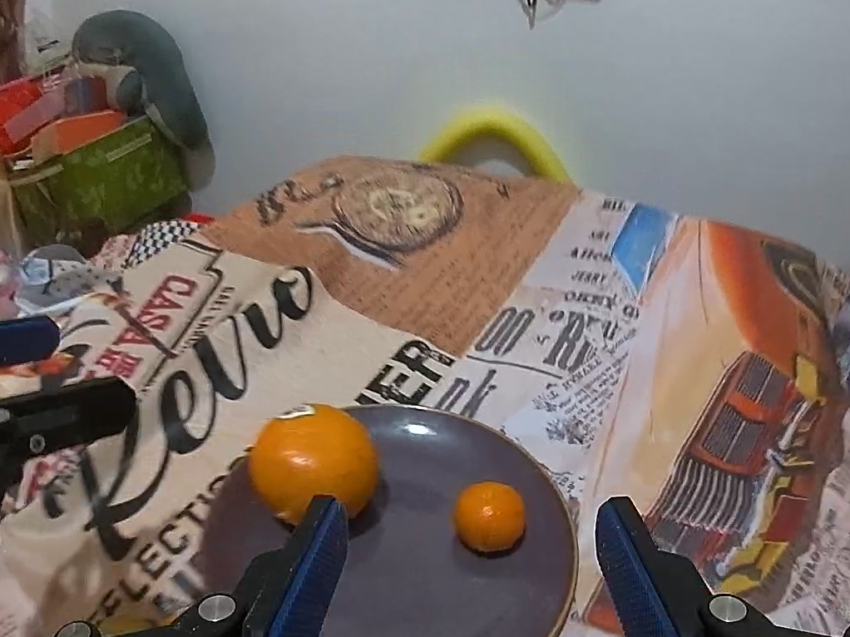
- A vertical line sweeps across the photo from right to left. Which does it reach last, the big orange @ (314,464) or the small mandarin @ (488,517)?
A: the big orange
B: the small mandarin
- A
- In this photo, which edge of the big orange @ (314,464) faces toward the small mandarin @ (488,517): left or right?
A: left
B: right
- B
